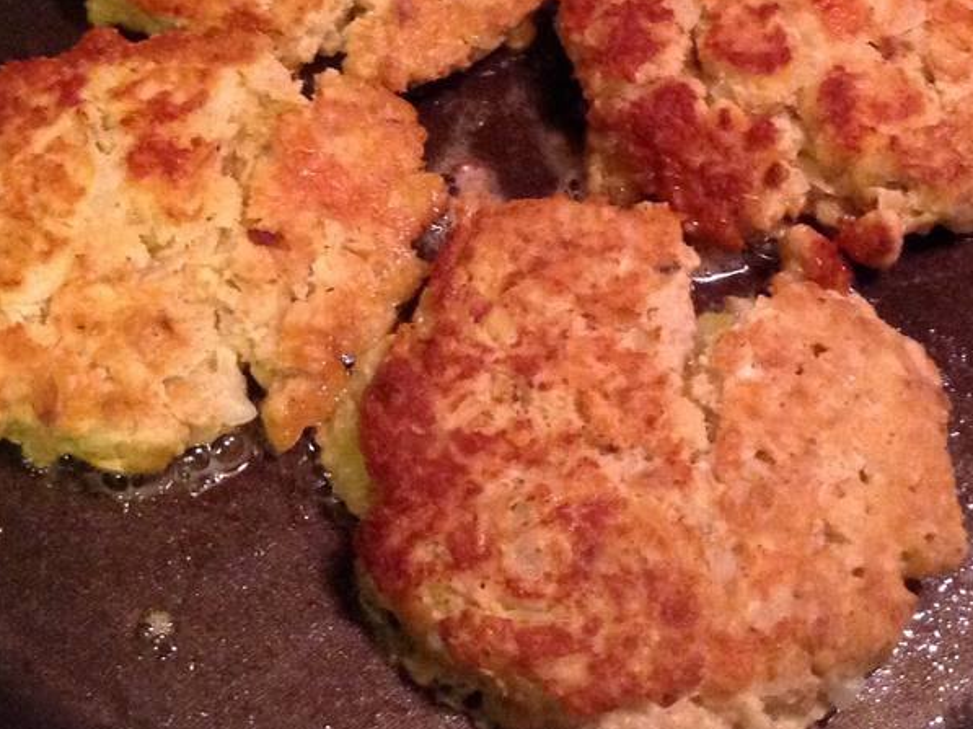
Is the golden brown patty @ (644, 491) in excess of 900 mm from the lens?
No.

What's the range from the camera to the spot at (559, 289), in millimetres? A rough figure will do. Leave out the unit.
381

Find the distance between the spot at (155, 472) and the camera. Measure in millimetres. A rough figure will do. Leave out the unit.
382

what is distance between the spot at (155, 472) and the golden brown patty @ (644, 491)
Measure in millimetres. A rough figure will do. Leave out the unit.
84

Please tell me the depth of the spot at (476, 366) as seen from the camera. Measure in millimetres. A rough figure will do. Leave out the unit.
375

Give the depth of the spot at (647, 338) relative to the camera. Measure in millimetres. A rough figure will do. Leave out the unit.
379

